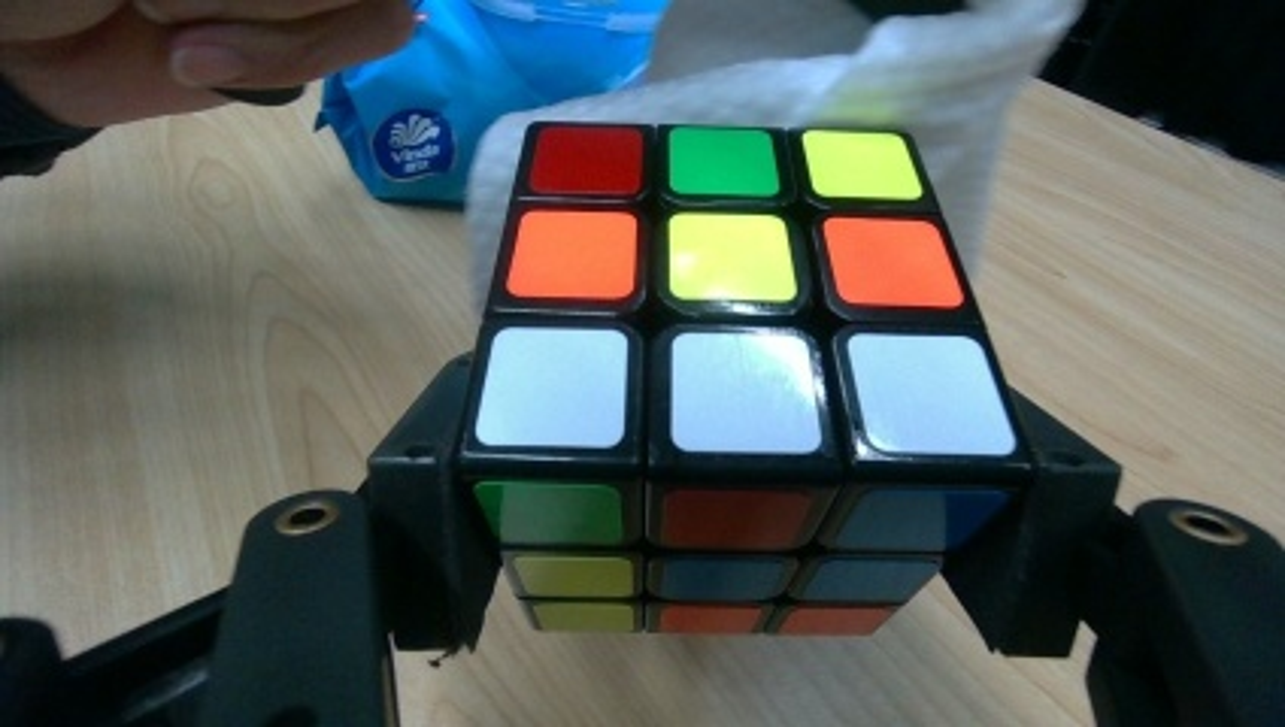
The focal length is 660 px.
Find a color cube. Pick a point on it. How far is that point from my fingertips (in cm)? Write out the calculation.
Where the fingertips would meet: pixel (693, 401), depth ≈ 11.2 cm
Color cube: pixel (744, 443), depth ≈ 6.7 cm
Forward = object depth − fingertip depth = 6.7 − 11.2 = -4.5 cm
Right of the fingertips ≈ 0.2 cm
Down from the fingertips ≈ 0.2 cm
Distance = √(forward² + right² + down²) = √((-4.5)² + 0.2² + 0.2²) = 4.5 cm
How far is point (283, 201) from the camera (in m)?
0.279
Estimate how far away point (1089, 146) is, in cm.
36.6
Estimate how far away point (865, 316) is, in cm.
7.6
